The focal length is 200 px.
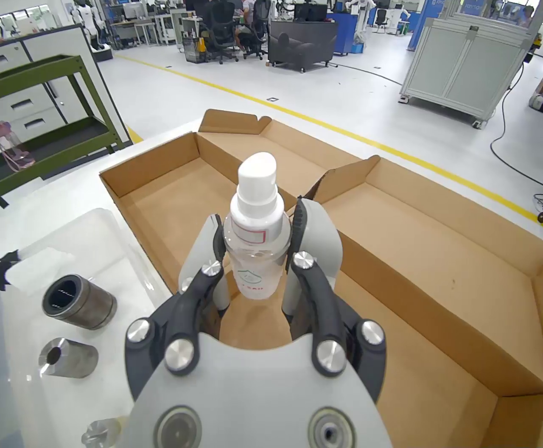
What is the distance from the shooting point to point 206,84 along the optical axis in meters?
2.765

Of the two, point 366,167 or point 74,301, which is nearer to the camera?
point 74,301

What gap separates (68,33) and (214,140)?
1584 mm

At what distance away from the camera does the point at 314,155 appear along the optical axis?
1.632ft

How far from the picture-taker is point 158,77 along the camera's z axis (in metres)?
3.033

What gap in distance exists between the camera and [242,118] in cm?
51.5

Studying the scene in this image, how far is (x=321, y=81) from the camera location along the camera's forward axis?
278.9 cm

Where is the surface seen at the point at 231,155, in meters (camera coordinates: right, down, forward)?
(-0.067, -0.114, 0.385)

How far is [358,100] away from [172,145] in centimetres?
253.7

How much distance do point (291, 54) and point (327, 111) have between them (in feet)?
5.857

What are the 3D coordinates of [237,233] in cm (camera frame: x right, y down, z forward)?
(-1.4, 0.9, 10.1)

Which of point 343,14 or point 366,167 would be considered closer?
point 366,167

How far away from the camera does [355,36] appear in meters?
3.753

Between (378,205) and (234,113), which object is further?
(234,113)

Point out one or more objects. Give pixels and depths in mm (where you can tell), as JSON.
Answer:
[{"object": "clear spray bottle", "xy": [256, 238]}, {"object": "bearing", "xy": [79, 301], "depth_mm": 218}]

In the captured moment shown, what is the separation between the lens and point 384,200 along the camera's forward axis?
0.361m

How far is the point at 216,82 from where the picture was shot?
9.236 feet

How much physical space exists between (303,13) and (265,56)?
1.355 meters
